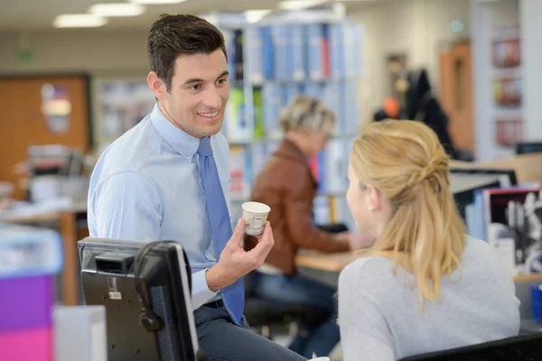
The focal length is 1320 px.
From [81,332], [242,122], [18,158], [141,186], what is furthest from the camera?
[18,158]

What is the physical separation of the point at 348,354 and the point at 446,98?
16509mm

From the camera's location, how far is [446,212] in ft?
9.65

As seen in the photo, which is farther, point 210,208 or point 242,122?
point 242,122

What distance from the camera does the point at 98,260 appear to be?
9.40ft

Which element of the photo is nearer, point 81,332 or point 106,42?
point 81,332

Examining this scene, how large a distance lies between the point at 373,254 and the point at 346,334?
0.20 m

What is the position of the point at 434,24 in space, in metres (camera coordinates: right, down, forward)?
(2.36, -2.24, 19.04)

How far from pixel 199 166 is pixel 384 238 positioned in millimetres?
786

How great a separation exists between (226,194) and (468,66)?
1504 centimetres

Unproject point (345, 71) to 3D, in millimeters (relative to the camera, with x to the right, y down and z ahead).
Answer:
(561, -820, 9968)

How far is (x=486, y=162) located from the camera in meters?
5.99

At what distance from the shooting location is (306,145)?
704cm

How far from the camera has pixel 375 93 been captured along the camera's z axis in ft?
69.1

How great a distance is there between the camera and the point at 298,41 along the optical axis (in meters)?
9.77

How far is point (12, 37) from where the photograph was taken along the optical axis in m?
22.8

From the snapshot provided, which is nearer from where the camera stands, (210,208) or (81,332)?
(81,332)

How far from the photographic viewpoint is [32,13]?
60.8 ft

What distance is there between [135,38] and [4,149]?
3076 mm

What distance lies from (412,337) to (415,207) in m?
0.31

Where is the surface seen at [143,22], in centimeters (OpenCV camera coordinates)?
(-210, -260, 2174)

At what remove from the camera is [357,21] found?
2193 centimetres

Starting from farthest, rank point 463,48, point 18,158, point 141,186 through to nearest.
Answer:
point 18,158, point 463,48, point 141,186
